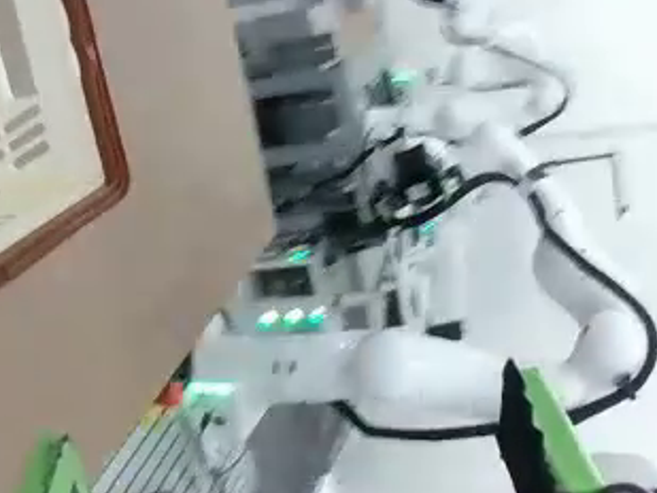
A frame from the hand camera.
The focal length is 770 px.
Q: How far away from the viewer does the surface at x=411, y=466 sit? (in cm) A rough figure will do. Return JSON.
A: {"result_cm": 436}
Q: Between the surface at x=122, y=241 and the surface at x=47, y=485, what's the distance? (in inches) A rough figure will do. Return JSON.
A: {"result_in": 29}
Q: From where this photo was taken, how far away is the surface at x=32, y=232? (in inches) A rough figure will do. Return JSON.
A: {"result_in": 15}
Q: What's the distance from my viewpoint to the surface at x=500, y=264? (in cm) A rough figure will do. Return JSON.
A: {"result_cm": 392}
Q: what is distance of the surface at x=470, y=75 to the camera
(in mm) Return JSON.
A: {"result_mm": 3542}
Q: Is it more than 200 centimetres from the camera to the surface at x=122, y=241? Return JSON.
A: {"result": false}
